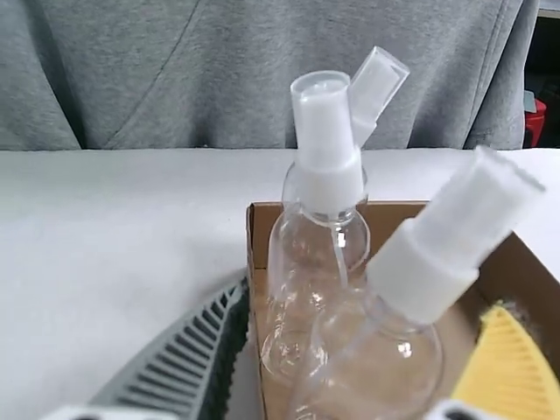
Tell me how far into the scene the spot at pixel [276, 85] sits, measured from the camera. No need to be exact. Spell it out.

fourteen inches

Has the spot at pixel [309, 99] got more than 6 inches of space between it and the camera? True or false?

false

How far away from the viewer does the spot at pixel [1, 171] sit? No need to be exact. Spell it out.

thirteen inches

